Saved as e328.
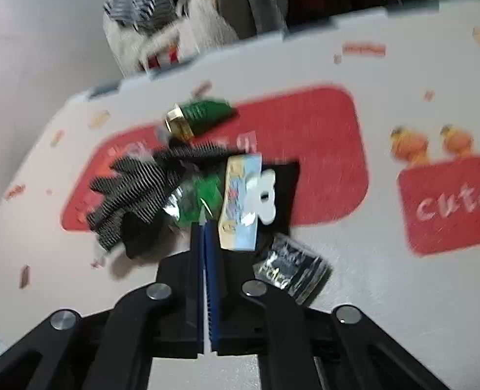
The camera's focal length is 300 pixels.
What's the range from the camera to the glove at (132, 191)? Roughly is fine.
roughly 271 millimetres

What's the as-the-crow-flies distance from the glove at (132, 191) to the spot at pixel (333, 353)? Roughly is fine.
roughly 241 millimetres

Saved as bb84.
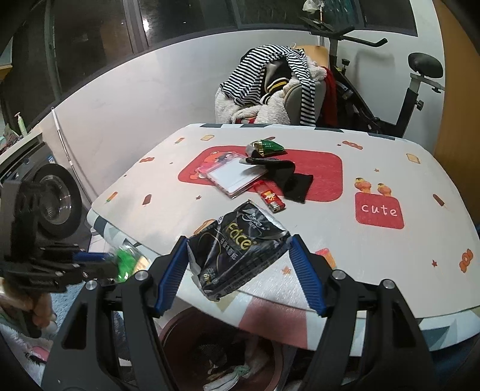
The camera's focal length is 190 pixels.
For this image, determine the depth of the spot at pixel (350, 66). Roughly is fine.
roughly 970 millimetres

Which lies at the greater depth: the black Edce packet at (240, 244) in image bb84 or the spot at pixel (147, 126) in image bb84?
the spot at pixel (147, 126) in image bb84

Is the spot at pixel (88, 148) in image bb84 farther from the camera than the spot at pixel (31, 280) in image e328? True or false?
true

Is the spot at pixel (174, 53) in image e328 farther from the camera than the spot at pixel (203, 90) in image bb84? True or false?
false

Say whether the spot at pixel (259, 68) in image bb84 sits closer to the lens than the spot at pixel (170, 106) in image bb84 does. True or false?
true

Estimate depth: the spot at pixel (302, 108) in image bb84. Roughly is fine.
roughly 711 millimetres

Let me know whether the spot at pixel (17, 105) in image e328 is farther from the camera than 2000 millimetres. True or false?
false

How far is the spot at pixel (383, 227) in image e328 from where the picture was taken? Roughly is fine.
roughly 206 millimetres

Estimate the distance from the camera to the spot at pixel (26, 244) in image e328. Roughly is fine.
roughly 363 millimetres

